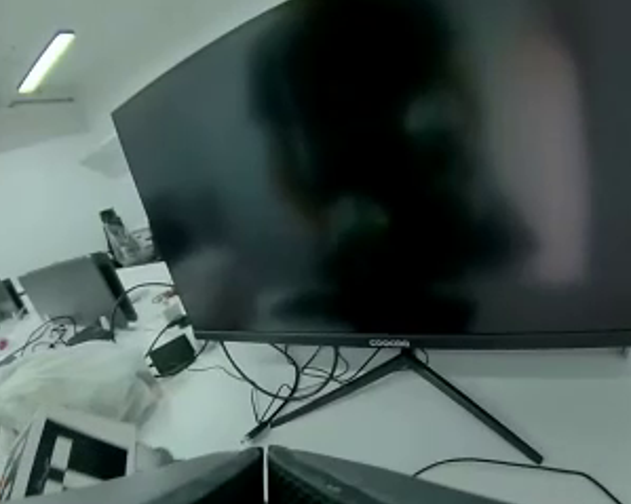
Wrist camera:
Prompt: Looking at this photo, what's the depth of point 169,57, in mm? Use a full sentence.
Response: Point 169,57 lies at roughly 3140 millimetres from the camera.

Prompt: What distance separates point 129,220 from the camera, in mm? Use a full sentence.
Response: The depth of point 129,220 is 4334 millimetres.

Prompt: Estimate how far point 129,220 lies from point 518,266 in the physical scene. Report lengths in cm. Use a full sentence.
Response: Measured in 3D, the distance from point 518,266 to point 129,220 is 506.0 centimetres.

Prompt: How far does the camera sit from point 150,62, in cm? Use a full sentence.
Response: Relative to the camera, point 150,62 sits at a depth of 321.5 centimetres.

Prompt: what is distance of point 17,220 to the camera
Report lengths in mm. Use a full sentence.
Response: Point 17,220 sits 3000 millimetres from the camera.

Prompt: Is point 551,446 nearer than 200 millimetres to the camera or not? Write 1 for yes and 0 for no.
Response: 0

